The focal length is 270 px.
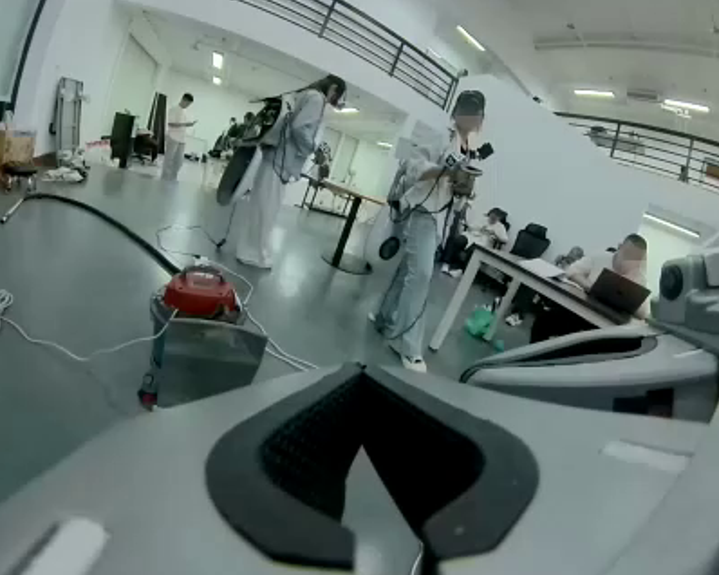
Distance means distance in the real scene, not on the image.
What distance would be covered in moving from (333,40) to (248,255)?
3.93 metres

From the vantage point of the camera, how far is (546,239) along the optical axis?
11.155ft

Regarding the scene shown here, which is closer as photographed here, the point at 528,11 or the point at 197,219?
the point at 197,219

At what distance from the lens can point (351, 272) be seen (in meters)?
2.59

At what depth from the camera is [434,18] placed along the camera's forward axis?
3.75m

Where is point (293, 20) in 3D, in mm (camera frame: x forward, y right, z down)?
(2863, -1032, -3972)

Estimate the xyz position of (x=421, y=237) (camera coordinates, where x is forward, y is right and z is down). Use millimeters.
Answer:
(1516, 357, -278)

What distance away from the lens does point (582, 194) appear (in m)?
3.02

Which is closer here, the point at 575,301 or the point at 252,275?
the point at 575,301

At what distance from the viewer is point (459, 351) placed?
6.350 ft

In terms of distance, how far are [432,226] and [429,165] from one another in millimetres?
349

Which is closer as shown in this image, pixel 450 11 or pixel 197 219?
pixel 197 219

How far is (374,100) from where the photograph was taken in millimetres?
4293

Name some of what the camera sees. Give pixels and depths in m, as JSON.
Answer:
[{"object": "vacuum cleaner", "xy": [199, 329], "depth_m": 0.684}]

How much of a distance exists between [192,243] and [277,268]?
69.8 centimetres

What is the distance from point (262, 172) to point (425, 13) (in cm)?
528.6

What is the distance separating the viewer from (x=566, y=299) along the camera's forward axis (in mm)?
1170

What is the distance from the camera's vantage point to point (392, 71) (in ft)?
12.97
